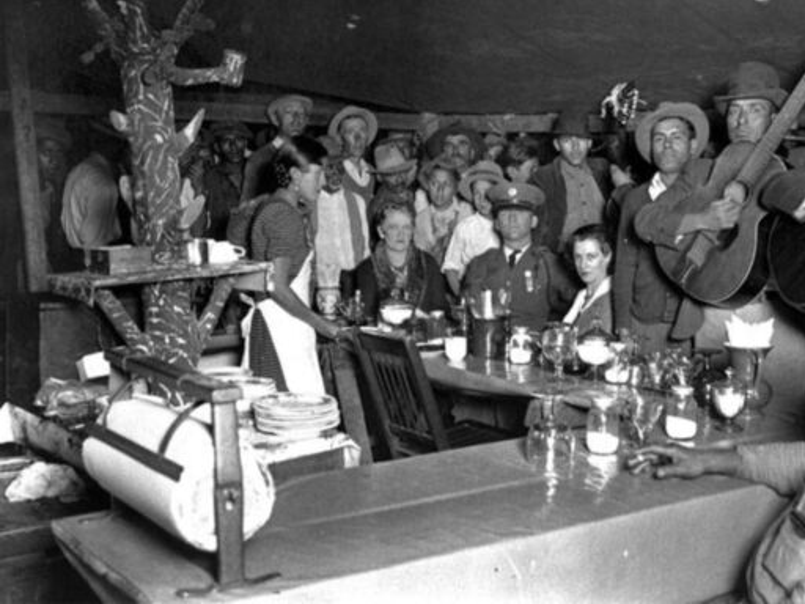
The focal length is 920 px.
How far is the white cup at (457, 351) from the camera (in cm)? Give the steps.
Opposite edges: (455, 335), (455, 364)
Physical size ≈ 14.0 cm
Apparent size = 364 − 335 = 29 px
Distance from the camera = focal length × physical size ÷ apparent size = 920 × 14.0 ÷ 29 = 444.1 cm
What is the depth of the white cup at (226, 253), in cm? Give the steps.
Opposite edges: (207, 251), (245, 251)
Physical size ≈ 16.9 cm
Apparent size = 245 − 207 = 38 px
Distance from the camera = focal length × physical size ÷ apparent size = 920 × 16.9 ÷ 38 = 409.2 cm
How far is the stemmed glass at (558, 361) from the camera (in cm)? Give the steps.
Opposite edges: (558, 324), (558, 390)
Physical size ≈ 29.7 cm
Apparent size = 390 − 324 = 66 px
Distance from the camera = focal length × physical size ÷ apparent size = 920 × 29.7 ÷ 66 = 414.0 cm
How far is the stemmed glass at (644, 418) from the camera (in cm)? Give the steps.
Opposite edges: (649, 395), (639, 445)
Physical size ≈ 15.7 cm
Apparent size = √((649 − 639)² + (445 − 395)²) = 51 px
Distance from the camera = focal length × physical size ÷ apparent size = 920 × 15.7 ÷ 51 = 283.2 cm
